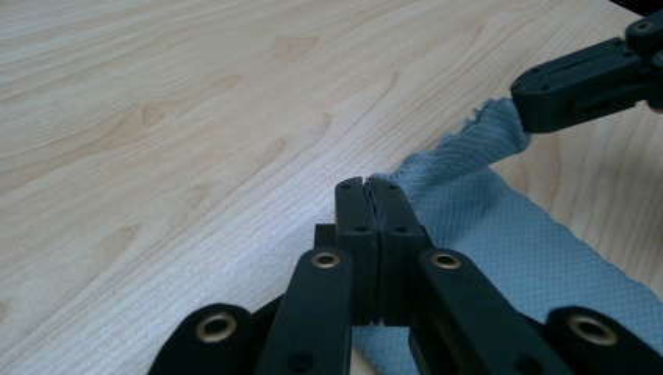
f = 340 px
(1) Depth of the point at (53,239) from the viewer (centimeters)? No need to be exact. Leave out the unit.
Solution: 14
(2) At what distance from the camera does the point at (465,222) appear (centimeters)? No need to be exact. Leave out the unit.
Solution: 16
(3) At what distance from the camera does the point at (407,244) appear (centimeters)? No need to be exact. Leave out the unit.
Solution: 8
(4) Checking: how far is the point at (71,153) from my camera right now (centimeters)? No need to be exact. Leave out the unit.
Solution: 17
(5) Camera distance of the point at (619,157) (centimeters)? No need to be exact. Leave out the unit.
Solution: 21
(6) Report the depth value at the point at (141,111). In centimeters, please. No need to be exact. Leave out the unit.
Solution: 19
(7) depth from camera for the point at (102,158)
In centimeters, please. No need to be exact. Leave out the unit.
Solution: 17
